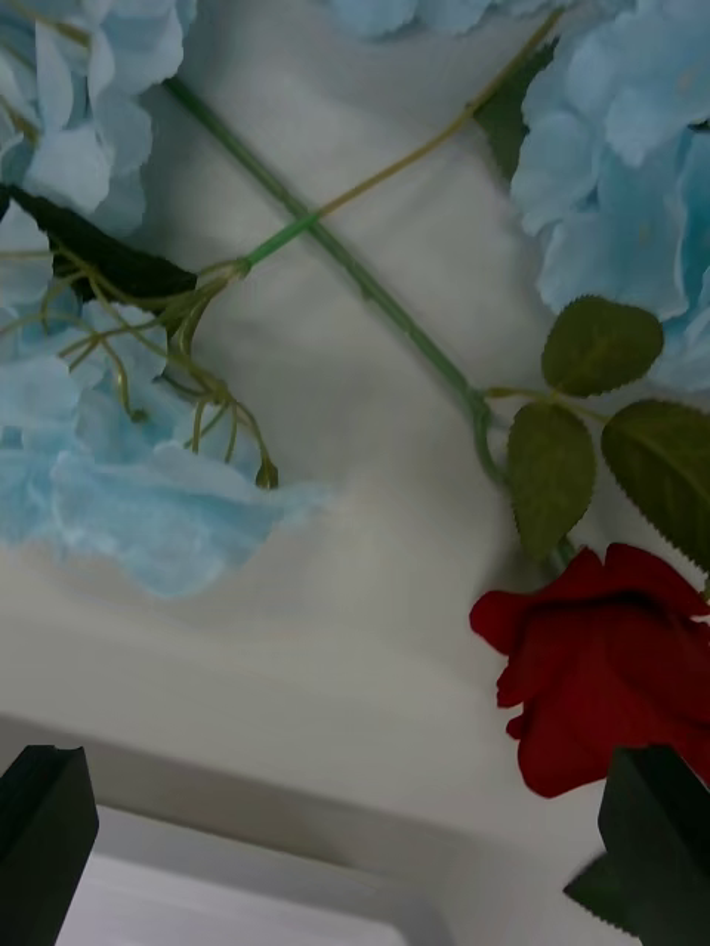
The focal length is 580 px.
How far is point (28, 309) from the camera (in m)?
0.175
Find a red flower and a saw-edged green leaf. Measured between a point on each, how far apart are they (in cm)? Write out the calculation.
Red flower: at (585, 665), depth ≈ 19.0 cm
Saw-edged green leaf: at (587, 346), depth ≈ 19.2 cm
Gap in the image plane ≈ 10.6 cm
Depth gap = 19.2 - 19.0 = 0.2 cm
Straight-line distance = √(gap in the image plane² + depth gap²) = √(10.6² + 0.2²) = 10.6 cm
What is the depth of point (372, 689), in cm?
24.9
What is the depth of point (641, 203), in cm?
16.3
